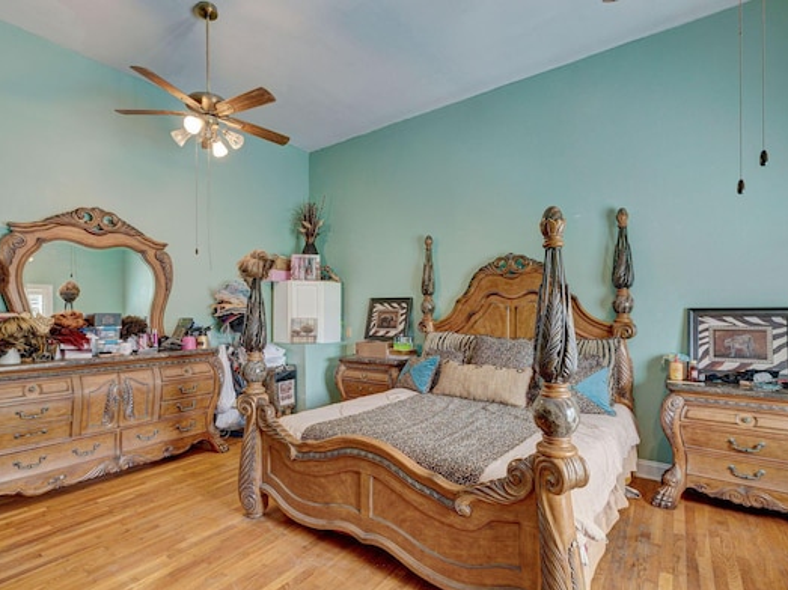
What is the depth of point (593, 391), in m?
2.664
